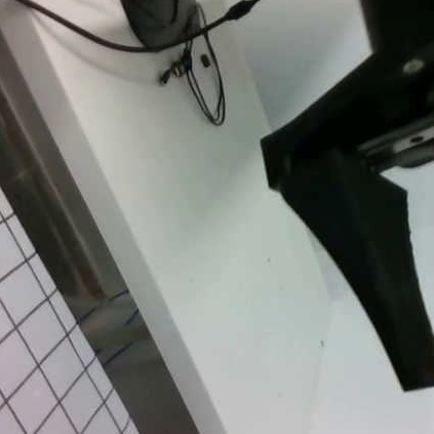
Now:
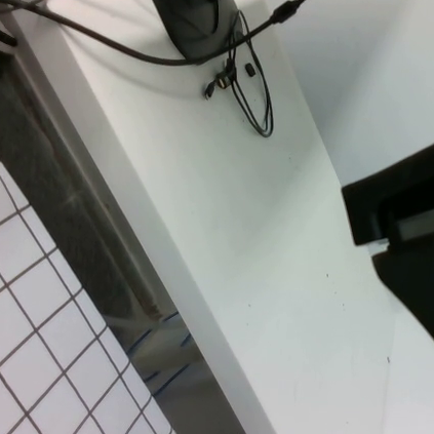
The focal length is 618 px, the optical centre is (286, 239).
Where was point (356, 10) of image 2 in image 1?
[311, 12]
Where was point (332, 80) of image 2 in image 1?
[286, 76]
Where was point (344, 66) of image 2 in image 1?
[297, 63]
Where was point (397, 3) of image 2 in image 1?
[349, 9]
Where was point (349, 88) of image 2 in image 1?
[301, 85]
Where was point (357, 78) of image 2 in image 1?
[309, 76]
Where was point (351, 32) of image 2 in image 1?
[305, 32]
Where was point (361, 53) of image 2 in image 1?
[314, 53]
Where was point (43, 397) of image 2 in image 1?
out of view
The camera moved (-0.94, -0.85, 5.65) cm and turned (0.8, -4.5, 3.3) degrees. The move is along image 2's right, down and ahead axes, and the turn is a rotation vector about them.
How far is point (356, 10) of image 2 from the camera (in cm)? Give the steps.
Match in image 1: (311, 12)
Lens distortion: small
Corrected for the turn = (311, 12) rotated by (-0.8, 4.5, -3.3) degrees = (347, 18)
Parallax in x = 347 - 356 = -9 px, too small to triangulate
Estimated depth ~ 100.6 cm
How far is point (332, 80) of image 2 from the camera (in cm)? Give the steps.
Match in image 1: (286, 76)
Lens distortion: small
Corrected for the turn = (286, 76) rotated by (-0.8, 4.5, -3.3) degrees = (325, 84)
Parallax in x = 325 - 332 = -7 px, too small to triangulate
Estimated depth ~ 107.2 cm
